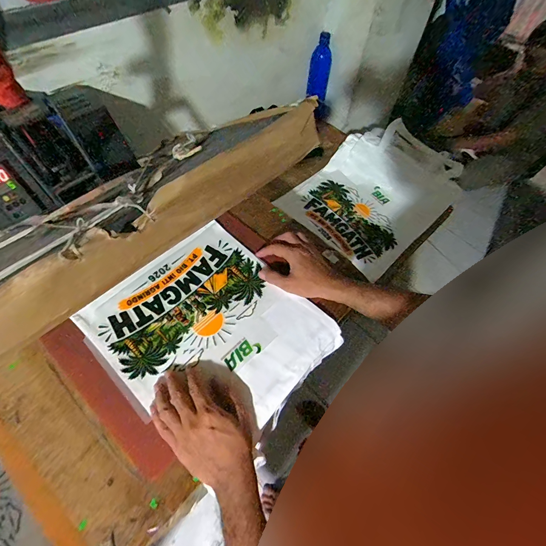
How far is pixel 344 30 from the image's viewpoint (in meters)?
0.975

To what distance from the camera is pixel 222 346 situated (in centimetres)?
48.9

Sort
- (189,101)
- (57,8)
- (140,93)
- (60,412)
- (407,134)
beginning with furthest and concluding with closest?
(407,134) → (189,101) → (140,93) → (57,8) → (60,412)

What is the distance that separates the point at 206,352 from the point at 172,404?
0.089 m

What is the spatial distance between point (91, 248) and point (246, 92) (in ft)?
2.773

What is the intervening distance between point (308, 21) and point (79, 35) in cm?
77.8

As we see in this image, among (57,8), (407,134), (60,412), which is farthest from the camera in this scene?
(407,134)

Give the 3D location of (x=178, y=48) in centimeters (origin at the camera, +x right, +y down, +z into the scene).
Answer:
(-20.9, -49.8, 68.6)

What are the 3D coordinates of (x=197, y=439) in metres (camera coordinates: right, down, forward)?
(-0.095, 0.209, 0.388)

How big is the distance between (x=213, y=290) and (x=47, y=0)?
534mm

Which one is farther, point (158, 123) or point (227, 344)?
point (158, 123)

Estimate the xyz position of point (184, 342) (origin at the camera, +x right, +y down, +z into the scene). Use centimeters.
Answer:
(-14.1, 11.0, 49.1)

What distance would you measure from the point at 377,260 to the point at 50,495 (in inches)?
28.76

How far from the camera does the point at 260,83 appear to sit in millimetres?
912

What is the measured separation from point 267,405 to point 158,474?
0.169 metres

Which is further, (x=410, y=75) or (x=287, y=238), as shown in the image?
(x=410, y=75)

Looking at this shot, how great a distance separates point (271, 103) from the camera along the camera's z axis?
987 millimetres

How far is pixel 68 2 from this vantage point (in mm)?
513

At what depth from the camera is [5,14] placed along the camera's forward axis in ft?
1.555

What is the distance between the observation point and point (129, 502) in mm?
402

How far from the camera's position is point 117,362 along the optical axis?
471 millimetres

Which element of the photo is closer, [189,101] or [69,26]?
[69,26]

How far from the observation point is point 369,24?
883 millimetres
